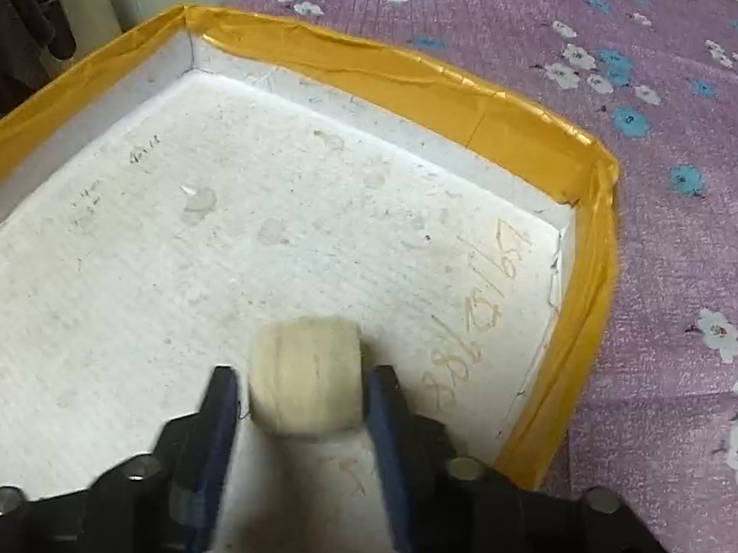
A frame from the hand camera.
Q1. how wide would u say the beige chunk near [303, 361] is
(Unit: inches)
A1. Approx. 1.1 inches

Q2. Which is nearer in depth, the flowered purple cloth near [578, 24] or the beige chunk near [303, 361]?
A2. The beige chunk

